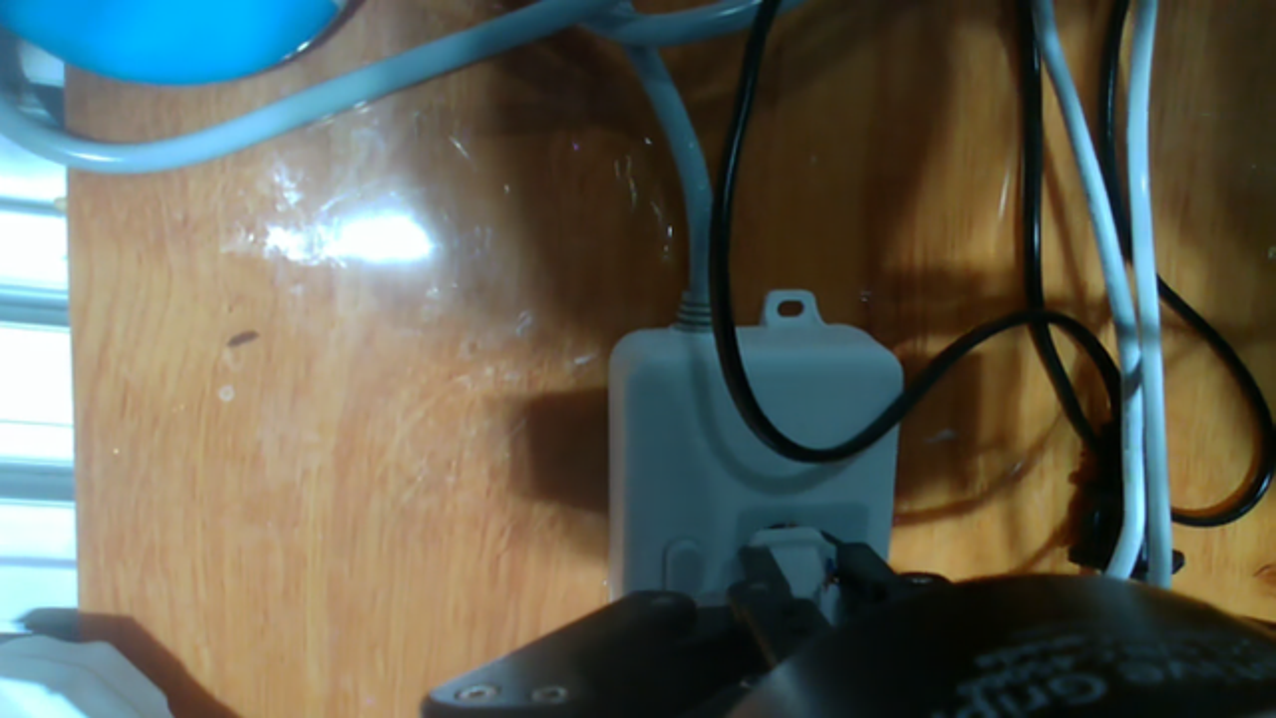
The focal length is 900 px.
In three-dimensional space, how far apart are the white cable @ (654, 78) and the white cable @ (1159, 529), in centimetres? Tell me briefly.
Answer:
The Euclidean distance from the white cable @ (654, 78) to the white cable @ (1159, 529) measures 19.0 centimetres.
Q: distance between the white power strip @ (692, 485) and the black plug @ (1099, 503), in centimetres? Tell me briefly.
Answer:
distance from the white power strip @ (692, 485) to the black plug @ (1099, 503) is roughly 15.5 centimetres
